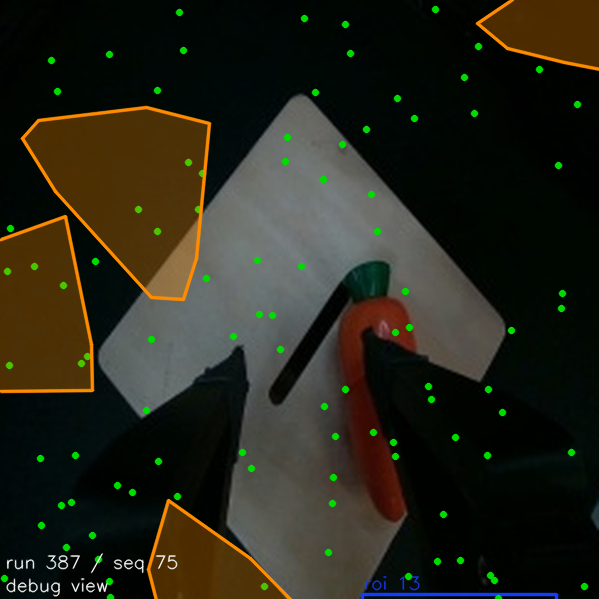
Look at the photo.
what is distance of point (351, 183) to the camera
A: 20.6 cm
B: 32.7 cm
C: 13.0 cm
A
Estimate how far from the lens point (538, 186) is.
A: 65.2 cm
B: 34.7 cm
B
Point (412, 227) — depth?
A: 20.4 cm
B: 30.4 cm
A
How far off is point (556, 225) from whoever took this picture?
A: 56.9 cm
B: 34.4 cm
B
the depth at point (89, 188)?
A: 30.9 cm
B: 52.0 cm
A
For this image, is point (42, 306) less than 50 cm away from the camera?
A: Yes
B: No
A
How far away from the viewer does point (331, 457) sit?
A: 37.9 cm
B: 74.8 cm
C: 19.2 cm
C
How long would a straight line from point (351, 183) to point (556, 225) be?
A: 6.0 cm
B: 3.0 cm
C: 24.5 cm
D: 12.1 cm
C
